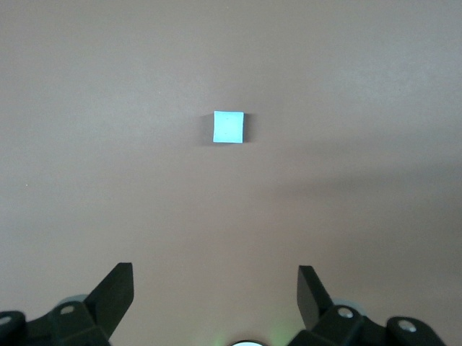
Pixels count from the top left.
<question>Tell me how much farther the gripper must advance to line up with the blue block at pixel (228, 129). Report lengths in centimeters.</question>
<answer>40.4</answer>
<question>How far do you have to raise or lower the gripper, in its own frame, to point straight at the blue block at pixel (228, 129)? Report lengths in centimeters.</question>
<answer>12.0 up</answer>
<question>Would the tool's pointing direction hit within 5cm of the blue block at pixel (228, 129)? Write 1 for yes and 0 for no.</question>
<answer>0</answer>
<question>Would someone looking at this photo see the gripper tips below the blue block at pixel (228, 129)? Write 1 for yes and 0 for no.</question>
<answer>1</answer>
